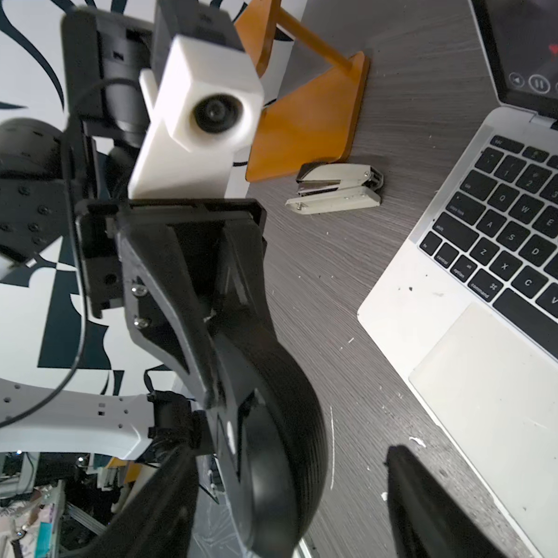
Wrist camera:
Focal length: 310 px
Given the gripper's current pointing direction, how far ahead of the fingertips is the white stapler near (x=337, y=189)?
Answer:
Approx. 12.8 in.
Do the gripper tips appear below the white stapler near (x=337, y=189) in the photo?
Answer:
Yes.
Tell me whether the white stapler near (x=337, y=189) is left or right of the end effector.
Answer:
Right.
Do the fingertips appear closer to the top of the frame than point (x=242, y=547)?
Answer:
Yes.
